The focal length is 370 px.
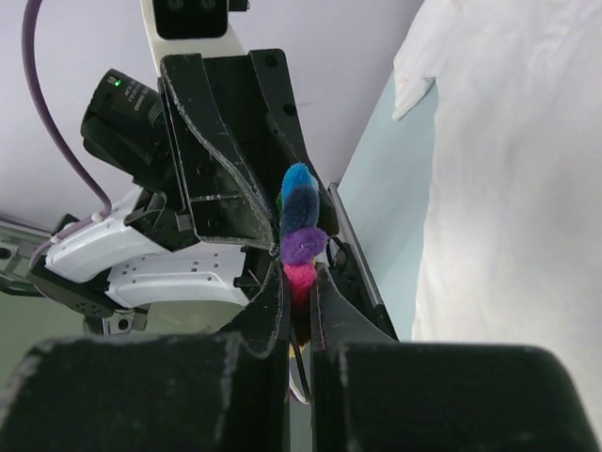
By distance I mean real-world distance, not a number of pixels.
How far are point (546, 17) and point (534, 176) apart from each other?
0.145 metres

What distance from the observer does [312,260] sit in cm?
12.0

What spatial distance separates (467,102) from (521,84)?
2.74 inches

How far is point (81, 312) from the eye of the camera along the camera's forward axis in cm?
48.7

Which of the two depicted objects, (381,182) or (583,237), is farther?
(381,182)

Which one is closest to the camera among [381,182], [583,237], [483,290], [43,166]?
[583,237]

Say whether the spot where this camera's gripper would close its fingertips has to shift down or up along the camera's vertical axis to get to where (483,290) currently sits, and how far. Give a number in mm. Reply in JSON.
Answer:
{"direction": "down", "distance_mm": 31}

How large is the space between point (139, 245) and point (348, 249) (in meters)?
0.284

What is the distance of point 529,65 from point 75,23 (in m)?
0.610

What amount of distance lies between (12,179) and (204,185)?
69.5 centimetres

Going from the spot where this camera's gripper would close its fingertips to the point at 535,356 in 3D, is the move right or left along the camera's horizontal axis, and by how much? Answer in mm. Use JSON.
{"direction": "right", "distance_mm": 22}

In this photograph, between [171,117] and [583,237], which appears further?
[583,237]

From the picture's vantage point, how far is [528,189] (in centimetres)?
26.9

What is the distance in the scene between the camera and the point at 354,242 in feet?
1.791

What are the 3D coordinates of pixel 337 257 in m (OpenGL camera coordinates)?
(0.049, -0.044, -0.563)

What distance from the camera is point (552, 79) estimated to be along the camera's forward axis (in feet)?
0.906

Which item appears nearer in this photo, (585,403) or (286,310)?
(286,310)

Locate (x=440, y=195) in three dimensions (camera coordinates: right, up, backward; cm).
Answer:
(13.6, 3.3, -37.0)

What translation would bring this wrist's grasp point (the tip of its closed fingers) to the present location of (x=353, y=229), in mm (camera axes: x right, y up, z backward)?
(76, 16, -429)

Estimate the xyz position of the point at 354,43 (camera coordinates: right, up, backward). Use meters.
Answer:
(0.083, 0.312, -0.619)

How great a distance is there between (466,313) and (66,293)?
1.493 feet

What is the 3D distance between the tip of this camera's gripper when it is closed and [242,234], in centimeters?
4.7

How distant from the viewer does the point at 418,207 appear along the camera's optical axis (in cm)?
40.9

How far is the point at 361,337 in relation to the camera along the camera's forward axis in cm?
7.6

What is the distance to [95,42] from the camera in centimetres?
56.5

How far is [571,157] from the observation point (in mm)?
243

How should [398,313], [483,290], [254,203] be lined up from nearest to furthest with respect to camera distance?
[254,203] < [483,290] < [398,313]
